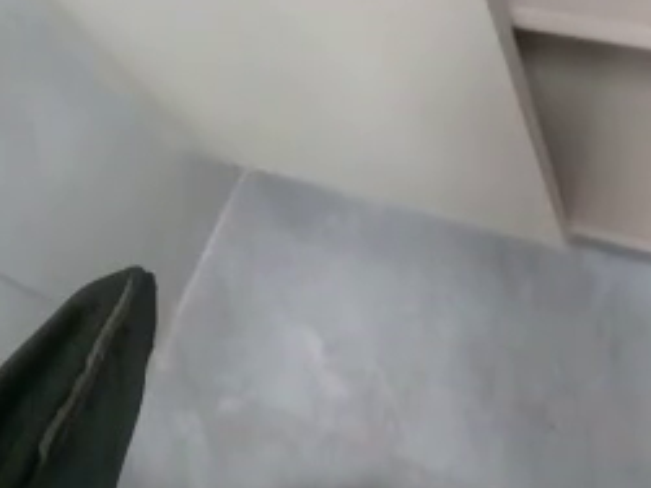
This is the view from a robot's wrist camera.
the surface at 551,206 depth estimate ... 68.1 cm
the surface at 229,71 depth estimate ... 69.6 cm
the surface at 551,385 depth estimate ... 80.9 cm
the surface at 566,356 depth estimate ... 81.4 cm
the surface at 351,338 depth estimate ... 91.5 cm
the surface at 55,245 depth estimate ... 83.9 cm
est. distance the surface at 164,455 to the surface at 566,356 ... 45.4 cm
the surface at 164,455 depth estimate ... 95.6 cm
